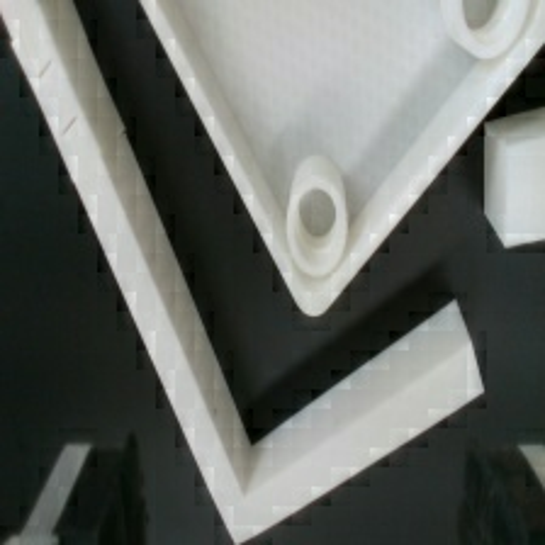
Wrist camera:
the round corner socket at [317, 256] z distance from camera	22.1cm.
the round corner socket at [317, 256] width	3.2cm.
